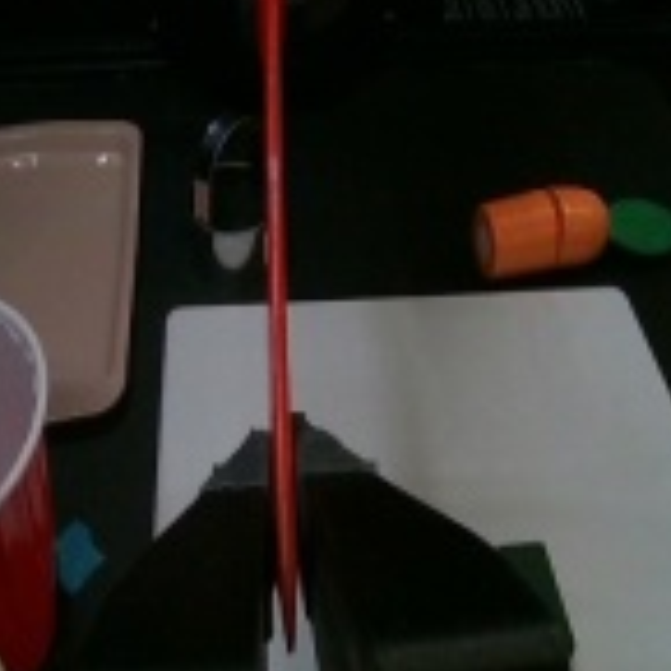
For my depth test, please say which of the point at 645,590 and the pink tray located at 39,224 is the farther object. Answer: Between the point at 645,590 and the pink tray located at 39,224, the more distant from the lens is the pink tray located at 39,224.
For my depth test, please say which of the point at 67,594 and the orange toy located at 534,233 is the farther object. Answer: Between the point at 67,594 and the orange toy located at 534,233, the more distant from the lens is the orange toy located at 534,233.
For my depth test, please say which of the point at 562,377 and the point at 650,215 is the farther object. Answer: Between the point at 562,377 and the point at 650,215, the more distant from the lens is the point at 650,215.
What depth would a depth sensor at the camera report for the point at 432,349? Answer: The range from the camera to the point at 432,349 is 0.429 m.
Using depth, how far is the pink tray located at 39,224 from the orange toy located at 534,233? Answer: Measured in 3D, the distance from the pink tray located at 39,224 to the orange toy located at 534,233 is 0.340 m.
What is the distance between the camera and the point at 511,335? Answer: From where the picture was taken, the point at 511,335 is about 0.438 m away.
